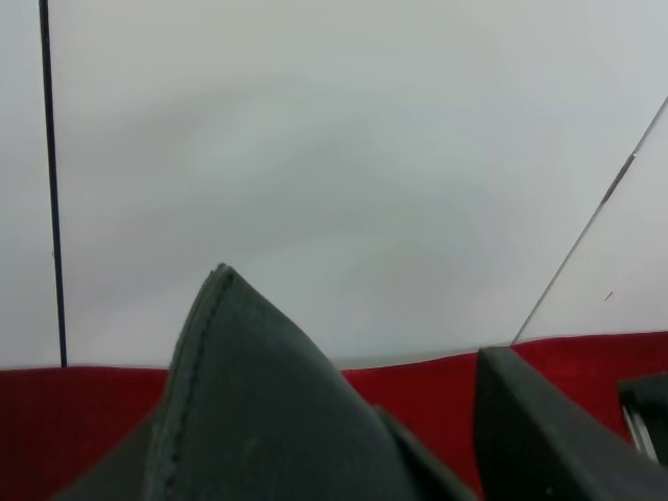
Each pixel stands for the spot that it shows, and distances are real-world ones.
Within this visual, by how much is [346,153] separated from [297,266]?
9.7cm

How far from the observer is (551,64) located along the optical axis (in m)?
0.368

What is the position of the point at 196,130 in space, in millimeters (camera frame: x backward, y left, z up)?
(-347, 76, 66)

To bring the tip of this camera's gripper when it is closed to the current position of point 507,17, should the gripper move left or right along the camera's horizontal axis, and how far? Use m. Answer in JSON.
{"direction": "right", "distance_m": 0.087}

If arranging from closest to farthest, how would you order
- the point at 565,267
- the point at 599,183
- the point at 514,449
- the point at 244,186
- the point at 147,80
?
the point at 514,449, the point at 147,80, the point at 244,186, the point at 599,183, the point at 565,267

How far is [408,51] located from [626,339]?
1.296 feet

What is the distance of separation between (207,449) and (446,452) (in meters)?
0.459

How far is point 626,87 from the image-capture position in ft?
1.282

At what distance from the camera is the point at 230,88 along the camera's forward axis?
334mm

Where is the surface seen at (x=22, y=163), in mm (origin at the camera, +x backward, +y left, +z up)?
(-339, 166, 47)

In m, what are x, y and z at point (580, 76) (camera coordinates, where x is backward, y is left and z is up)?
(-0.379, -0.144, 0.103)

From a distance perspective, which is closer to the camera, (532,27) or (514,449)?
(514,449)

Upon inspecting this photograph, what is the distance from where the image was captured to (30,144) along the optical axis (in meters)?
0.332

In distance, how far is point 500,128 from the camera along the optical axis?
0.393 metres

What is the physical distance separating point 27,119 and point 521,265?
35.3 centimetres

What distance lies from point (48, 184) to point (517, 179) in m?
0.288

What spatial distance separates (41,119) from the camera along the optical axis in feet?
1.059

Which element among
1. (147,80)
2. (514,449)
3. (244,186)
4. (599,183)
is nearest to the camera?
(514,449)

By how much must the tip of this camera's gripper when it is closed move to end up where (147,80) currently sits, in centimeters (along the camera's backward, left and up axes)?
(-20.1, 9.9, 11.4)

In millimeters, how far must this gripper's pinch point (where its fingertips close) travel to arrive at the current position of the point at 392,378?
431

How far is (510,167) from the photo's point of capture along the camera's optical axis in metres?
0.418

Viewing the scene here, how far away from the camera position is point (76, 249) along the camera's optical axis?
388 mm

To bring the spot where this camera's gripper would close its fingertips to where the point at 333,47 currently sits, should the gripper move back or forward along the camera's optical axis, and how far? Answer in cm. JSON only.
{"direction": "forward", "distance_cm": 21.1}

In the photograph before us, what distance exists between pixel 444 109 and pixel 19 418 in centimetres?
33.9

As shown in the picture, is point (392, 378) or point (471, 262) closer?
point (471, 262)

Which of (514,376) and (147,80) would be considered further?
(147,80)

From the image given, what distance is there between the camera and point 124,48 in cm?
30.7
